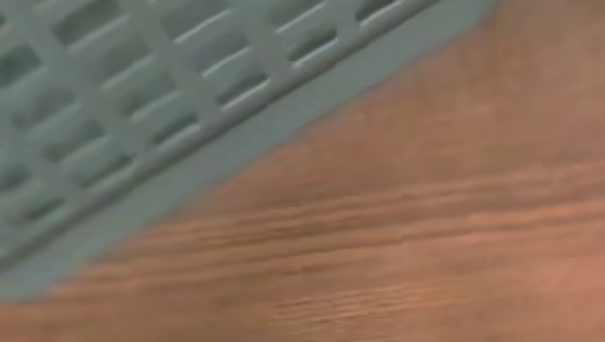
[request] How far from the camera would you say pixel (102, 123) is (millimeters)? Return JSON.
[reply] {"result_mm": 296}
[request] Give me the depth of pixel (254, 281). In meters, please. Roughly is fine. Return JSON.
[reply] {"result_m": 0.30}
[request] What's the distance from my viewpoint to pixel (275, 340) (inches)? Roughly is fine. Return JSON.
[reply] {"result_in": 11}
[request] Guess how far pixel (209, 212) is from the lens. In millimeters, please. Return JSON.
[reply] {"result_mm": 341}
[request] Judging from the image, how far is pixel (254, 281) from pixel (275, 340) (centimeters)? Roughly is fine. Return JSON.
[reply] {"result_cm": 3}
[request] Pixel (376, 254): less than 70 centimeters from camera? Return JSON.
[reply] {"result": true}
